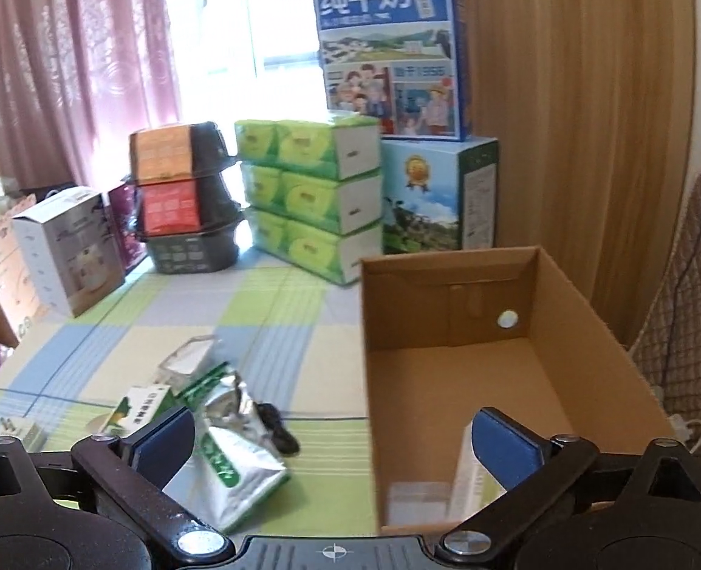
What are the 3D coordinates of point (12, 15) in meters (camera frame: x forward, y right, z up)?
(1.254, -1.386, 1.151)

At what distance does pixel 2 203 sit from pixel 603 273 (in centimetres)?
179.9

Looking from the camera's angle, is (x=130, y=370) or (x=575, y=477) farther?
(x=130, y=370)

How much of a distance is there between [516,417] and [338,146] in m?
0.404

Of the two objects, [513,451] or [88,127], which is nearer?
[513,451]

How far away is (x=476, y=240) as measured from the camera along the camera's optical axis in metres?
0.700

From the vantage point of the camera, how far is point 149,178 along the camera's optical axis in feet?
2.248

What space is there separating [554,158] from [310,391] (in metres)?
0.609

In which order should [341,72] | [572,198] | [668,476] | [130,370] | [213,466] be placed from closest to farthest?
[668,476] < [213,466] < [130,370] < [341,72] < [572,198]

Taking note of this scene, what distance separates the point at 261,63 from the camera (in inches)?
64.85

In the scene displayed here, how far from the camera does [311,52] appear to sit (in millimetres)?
1642

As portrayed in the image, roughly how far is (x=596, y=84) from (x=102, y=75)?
5.309 feet

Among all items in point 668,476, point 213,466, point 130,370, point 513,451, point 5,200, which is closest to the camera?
point 668,476

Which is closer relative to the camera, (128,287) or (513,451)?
(513,451)

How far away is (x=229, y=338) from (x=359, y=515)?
12.88 inches

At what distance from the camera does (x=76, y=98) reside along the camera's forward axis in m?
1.424

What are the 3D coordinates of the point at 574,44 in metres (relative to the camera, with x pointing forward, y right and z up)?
(0.656, 0.398, 0.427)

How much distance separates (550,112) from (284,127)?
1.532 ft

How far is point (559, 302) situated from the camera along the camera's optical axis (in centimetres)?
44.4

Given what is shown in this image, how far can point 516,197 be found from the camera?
80.2 cm

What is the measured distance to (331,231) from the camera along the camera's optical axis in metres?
0.663

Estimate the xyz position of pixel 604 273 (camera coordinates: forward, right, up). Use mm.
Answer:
(873, 547, 30)

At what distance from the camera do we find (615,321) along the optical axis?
93.1cm
